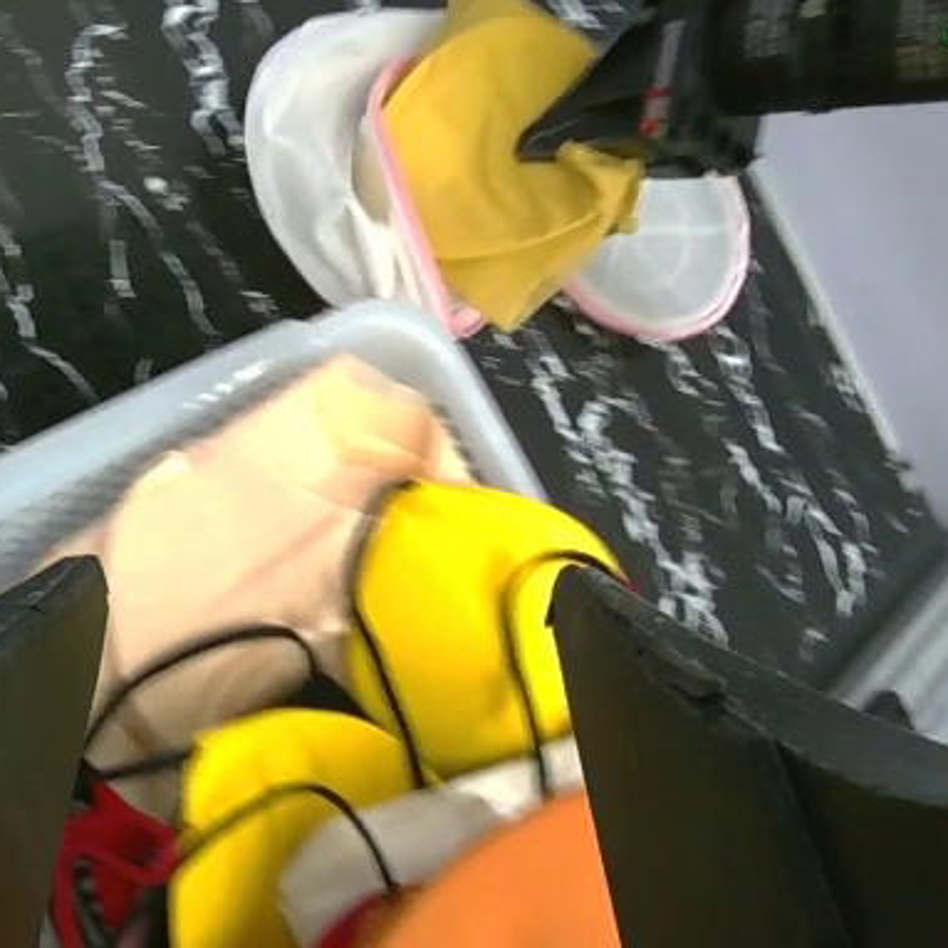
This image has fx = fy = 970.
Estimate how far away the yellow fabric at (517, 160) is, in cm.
51.1
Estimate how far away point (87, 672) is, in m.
0.14
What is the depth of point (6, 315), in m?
0.41
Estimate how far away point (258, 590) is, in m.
0.33
